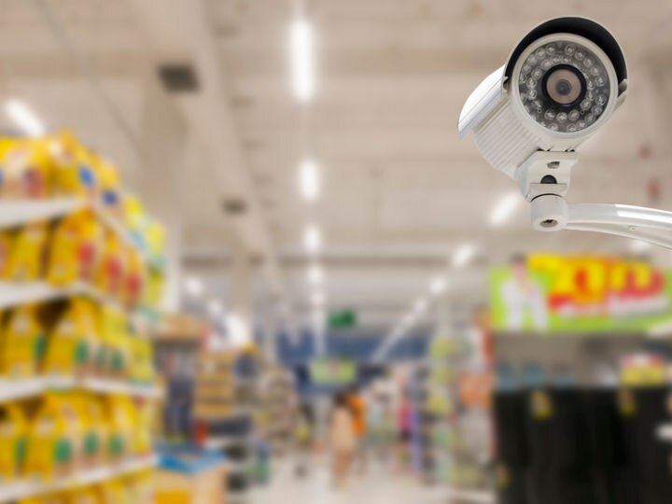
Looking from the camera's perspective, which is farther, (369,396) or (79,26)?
(369,396)

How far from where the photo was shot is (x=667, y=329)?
2792 millimetres

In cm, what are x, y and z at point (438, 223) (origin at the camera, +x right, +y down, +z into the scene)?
(208, -58, 1293)

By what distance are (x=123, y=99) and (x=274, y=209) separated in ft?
15.1

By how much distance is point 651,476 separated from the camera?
3.60 meters

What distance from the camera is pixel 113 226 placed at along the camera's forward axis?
2.51 metres

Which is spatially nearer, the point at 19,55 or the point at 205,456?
the point at 205,456

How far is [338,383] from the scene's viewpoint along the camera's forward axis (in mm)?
23862

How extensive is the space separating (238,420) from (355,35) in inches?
195

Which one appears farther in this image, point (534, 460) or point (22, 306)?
point (534, 460)

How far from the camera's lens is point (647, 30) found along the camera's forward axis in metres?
6.46

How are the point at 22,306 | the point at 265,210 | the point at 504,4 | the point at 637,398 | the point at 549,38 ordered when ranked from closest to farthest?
the point at 549,38, the point at 22,306, the point at 637,398, the point at 504,4, the point at 265,210

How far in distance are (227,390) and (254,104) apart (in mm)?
3787

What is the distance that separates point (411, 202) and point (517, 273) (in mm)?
6428

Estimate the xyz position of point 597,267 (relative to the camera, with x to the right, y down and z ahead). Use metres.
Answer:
(2.19, 0.13, 5.37)

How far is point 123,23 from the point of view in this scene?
6835mm

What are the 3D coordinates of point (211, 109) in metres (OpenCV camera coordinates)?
(-1.54, -1.76, 7.74)

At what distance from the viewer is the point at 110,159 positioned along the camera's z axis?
1056 cm

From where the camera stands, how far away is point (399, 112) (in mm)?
8575

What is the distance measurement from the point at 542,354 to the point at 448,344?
10.8ft

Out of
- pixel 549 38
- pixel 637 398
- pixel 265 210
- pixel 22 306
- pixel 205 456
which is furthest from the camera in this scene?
pixel 265 210

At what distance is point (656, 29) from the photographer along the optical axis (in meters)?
6.57

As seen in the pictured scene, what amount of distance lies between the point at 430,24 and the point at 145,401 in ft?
17.8
